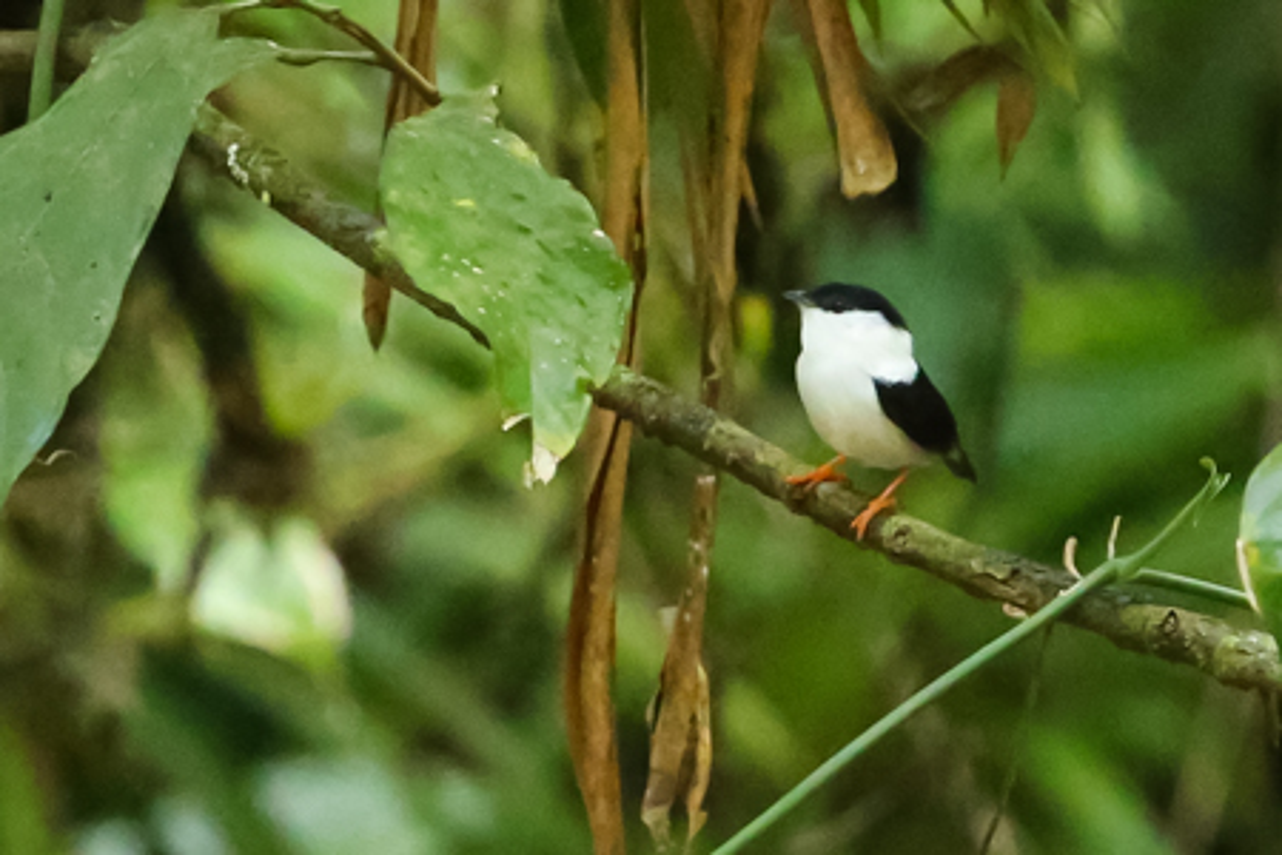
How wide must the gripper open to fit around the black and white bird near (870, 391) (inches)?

From the image, the width of the black and white bird near (870, 391) is estimated at 2 in.

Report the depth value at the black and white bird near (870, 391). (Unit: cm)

The black and white bird near (870, 391) has a depth from the camera of 71 cm.

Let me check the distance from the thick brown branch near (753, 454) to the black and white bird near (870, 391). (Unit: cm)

A string stretched from the thick brown branch near (753, 454) to the black and white bird near (870, 391) would measure 8 cm.

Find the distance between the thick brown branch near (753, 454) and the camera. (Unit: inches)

In this image, the depth of the thick brown branch near (753, 454) is roughly 26 in.

